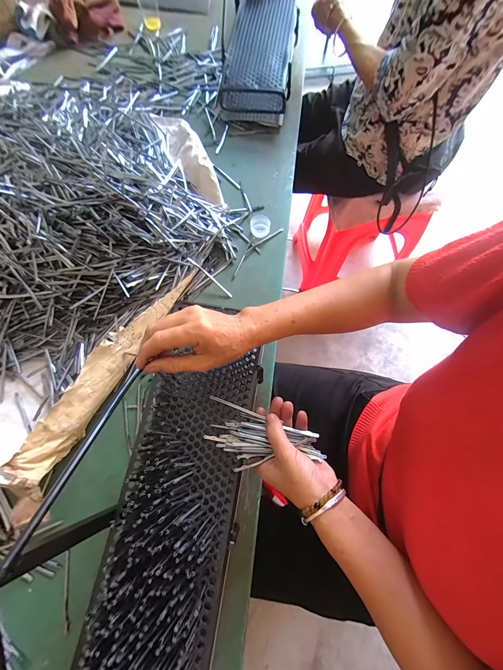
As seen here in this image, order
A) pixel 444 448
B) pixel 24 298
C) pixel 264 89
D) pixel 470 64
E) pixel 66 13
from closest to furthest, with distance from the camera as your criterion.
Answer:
pixel 444 448
pixel 24 298
pixel 470 64
pixel 264 89
pixel 66 13

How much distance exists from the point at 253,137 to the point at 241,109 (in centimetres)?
6.8

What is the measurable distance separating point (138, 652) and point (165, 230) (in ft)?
1.838

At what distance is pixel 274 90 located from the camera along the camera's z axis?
64.6 centimetres

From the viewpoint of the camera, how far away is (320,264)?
1016 mm

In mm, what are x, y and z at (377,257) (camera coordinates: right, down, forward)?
(641, -386, 1370)

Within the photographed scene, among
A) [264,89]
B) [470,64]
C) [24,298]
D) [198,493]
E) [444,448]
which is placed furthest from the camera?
[264,89]

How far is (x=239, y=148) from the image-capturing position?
0.680 m

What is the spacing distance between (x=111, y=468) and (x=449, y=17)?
0.887 metres

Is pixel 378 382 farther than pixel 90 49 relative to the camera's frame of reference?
No

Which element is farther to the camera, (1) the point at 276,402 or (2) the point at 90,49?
(2) the point at 90,49

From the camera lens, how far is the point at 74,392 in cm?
40.9

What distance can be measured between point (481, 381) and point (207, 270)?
0.456 m

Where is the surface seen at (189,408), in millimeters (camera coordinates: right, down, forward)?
(-84, 103, 370)

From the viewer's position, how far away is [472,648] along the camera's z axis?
202 mm

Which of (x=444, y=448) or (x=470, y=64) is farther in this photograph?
(x=470, y=64)

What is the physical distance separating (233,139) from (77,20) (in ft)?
1.961

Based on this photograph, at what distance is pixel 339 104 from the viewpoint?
814 mm

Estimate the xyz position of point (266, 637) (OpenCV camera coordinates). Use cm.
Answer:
(5.2, 97.1, 79.9)

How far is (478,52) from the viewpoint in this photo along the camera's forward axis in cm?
50.7

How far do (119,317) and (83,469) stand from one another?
0.257m

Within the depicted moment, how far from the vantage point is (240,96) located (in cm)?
67.2

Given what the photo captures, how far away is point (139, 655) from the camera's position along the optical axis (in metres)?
0.242
